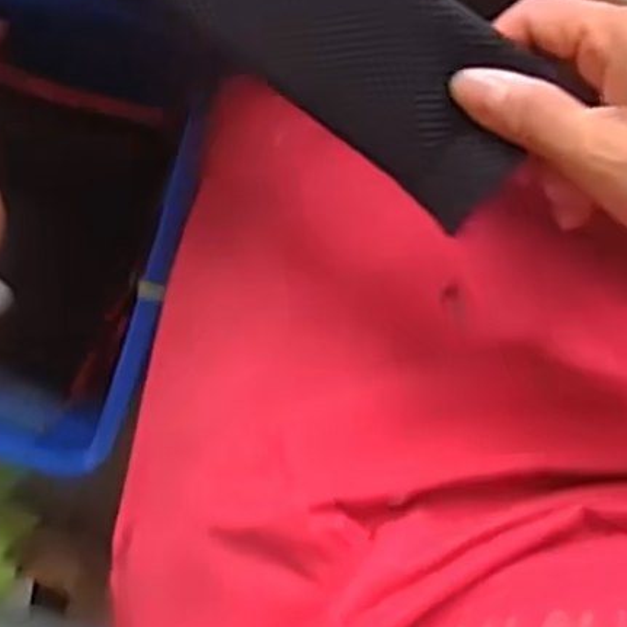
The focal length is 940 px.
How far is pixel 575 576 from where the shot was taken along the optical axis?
1.153 feet

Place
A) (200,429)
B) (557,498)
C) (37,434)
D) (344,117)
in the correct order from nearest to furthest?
(344,117)
(557,498)
(200,429)
(37,434)

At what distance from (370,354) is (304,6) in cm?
15.9

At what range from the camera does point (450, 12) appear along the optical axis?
1.088 feet

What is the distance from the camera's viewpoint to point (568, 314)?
457mm

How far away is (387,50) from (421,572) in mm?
195

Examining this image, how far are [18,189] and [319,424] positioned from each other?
2.182 ft

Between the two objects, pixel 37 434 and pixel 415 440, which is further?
pixel 37 434

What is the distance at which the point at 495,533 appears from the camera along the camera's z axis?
0.379 m

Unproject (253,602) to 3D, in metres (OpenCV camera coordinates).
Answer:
(-0.025, 0.111, 0.383)

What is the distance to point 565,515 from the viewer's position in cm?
37.5

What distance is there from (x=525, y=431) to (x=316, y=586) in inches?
4.17

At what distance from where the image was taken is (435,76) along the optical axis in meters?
0.337

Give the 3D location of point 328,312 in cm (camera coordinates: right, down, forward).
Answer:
(0.6, -0.2, 42.8)

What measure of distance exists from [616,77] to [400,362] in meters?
0.157

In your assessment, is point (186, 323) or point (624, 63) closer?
point (624, 63)

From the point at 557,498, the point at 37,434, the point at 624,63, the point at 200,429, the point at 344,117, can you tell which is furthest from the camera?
the point at 37,434

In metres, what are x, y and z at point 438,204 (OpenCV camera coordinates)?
(0.045, -0.041, 0.350)

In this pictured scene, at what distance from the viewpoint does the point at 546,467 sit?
1.286 ft

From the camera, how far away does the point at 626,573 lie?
0.346 meters

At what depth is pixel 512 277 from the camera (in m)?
0.470

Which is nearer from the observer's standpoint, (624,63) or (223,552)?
(624,63)
